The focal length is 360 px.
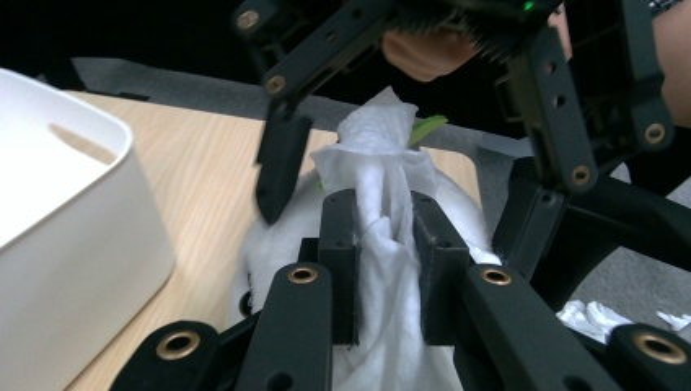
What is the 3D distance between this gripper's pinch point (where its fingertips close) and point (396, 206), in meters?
0.02

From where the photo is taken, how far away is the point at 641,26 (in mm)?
103

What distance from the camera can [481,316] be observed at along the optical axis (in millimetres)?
61

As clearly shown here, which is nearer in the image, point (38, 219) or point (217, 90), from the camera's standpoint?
point (38, 219)

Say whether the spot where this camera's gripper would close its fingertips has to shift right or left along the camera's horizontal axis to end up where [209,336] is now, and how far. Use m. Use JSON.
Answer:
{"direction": "left", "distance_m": 0.032}

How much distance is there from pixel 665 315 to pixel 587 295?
22.7cm

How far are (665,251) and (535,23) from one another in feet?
1.29

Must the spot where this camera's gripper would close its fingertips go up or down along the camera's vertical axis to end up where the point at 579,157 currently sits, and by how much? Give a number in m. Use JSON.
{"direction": "up", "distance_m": 0.019}

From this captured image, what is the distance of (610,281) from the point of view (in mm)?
1170

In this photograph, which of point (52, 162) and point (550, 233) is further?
point (52, 162)

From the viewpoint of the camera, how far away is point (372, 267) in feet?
0.27

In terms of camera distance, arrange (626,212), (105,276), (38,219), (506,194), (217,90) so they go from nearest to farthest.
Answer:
(38,219), (105,276), (626,212), (506,194), (217,90)

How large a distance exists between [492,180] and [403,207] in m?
1.50

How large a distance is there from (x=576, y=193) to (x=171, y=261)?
12.07 inches

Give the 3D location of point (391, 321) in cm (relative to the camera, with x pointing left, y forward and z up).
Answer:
(-1.1, 8.1, -2.9)

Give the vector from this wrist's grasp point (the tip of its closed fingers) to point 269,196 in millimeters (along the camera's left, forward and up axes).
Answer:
(37, 14, 7)

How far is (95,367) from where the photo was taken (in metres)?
0.27

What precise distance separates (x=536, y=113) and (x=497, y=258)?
0.05 meters

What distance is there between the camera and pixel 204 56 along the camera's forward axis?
5.045 ft

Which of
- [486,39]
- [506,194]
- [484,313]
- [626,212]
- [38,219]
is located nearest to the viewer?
[484,313]

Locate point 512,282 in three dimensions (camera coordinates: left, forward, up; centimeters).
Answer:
(-3.2, 6.8, -1.7)

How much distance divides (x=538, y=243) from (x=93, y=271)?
0.833 ft

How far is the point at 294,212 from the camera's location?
0.416 feet

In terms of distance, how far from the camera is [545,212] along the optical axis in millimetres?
113

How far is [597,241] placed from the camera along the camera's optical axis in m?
0.41

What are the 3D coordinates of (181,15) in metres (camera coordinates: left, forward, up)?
(0.651, 1.394, 0.717)

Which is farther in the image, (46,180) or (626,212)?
(626,212)
